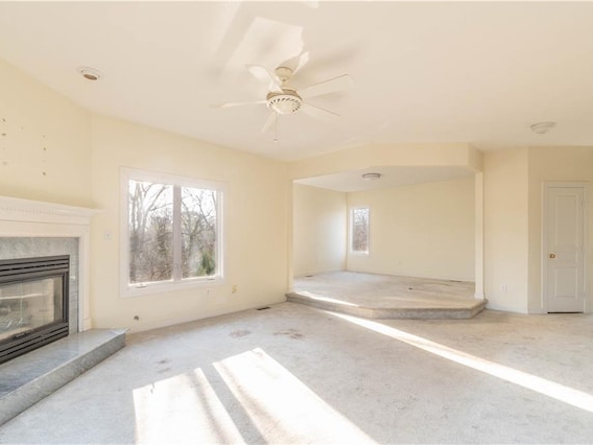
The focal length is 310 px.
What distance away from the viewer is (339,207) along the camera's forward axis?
9272mm

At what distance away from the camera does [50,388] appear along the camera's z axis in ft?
8.05

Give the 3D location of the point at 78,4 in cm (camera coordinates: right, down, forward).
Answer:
(-135, -135, 192)

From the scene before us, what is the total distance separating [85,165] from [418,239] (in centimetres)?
722

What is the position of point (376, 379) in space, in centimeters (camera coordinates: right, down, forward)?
(71, 140, 274)

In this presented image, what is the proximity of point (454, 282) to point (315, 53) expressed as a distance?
6421 millimetres

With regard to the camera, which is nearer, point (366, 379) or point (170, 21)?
point (170, 21)

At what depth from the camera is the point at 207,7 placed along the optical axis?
6.36 ft

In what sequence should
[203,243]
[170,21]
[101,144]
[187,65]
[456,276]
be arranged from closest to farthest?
[170,21] → [187,65] → [101,144] → [203,243] → [456,276]

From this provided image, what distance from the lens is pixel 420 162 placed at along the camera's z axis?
4.71 meters

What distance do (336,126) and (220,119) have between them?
4.84 feet

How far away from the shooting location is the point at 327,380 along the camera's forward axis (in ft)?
8.93

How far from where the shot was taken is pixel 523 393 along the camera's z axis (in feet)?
8.23

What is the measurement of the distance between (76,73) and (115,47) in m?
0.71

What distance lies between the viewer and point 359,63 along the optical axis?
99.9 inches

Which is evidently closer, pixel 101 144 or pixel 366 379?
pixel 366 379

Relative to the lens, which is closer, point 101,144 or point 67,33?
point 67,33

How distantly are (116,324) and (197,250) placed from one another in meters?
1.43

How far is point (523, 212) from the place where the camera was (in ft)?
16.4

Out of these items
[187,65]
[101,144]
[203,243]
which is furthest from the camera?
[203,243]

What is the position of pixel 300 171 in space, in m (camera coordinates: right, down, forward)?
(0.07, -0.96, 5.82)

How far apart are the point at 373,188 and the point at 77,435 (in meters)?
7.96

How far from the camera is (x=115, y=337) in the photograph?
3293 mm
